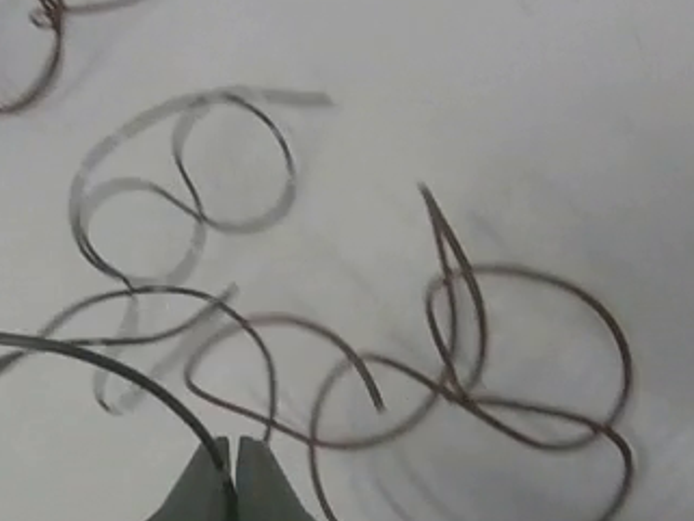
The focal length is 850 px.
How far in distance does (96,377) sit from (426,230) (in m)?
0.115

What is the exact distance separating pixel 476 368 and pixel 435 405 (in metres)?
0.013

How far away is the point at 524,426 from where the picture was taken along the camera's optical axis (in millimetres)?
197

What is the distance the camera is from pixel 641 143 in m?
0.203

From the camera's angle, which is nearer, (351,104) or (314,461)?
(314,461)

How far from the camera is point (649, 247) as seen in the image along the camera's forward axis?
19.6 cm

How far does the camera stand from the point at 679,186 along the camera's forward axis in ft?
0.646

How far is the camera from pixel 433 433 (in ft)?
0.675

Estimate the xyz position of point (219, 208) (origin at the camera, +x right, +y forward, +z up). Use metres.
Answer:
(-0.038, 0.253, 0.015)

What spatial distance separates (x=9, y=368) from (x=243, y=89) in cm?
12.3

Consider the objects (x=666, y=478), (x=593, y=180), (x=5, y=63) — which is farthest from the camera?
(x=5, y=63)

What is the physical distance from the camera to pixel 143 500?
0.239 meters

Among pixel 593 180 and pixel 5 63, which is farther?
pixel 5 63

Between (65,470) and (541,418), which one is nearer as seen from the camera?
(541,418)

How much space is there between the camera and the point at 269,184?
24.7 cm

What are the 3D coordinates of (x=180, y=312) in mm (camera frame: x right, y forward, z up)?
(-50, 250, -15)

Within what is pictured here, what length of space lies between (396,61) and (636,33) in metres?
0.060

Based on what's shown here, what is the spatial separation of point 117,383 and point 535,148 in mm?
138

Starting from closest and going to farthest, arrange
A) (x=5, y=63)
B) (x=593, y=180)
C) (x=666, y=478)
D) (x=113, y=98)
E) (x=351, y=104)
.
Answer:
(x=666, y=478) → (x=593, y=180) → (x=351, y=104) → (x=113, y=98) → (x=5, y=63)

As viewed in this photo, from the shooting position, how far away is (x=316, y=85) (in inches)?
9.78

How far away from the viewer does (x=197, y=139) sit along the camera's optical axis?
0.867ft

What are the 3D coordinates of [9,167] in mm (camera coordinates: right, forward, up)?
(-123, 302, 34)

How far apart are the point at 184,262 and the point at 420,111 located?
0.267 ft
